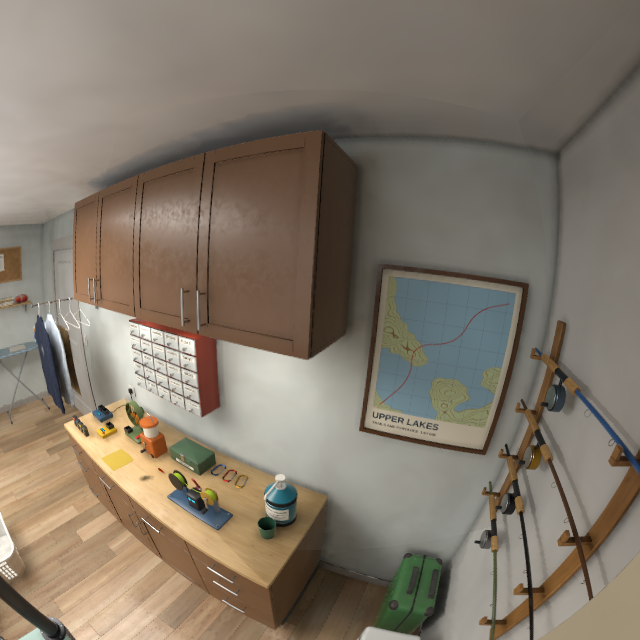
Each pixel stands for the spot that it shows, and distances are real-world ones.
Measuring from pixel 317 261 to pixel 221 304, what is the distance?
0.370 meters

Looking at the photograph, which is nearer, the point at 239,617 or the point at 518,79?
the point at 518,79

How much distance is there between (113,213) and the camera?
1.159 metres

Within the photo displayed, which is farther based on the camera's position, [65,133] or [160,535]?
[160,535]

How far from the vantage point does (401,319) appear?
3.405 feet

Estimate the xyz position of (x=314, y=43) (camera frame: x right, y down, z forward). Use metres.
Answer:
(-0.012, -0.591, 0.429)

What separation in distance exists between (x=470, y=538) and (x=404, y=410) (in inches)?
31.54

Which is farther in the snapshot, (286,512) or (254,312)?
(286,512)

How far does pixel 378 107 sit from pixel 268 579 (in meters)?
1.685

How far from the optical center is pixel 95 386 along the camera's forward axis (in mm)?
2302

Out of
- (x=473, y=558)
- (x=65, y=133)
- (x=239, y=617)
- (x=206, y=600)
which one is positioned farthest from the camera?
(x=206, y=600)

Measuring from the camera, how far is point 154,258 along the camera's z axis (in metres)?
1.056

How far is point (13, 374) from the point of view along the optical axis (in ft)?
7.189

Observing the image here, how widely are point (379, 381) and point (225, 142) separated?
118.1 cm

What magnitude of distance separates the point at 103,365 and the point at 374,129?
2687 mm

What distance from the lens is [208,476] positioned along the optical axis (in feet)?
4.444

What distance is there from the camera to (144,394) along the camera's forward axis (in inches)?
73.02

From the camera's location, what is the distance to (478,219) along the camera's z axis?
0.869 m

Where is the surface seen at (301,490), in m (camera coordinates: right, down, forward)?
(-0.096, 0.883, 1.342)

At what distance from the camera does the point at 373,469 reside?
1.204 m

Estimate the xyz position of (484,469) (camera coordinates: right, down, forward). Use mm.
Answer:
(698, 634, 996)

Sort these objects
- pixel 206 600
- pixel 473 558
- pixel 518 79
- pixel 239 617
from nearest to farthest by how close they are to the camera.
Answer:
pixel 518 79
pixel 473 558
pixel 239 617
pixel 206 600

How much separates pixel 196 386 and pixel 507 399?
138.4cm
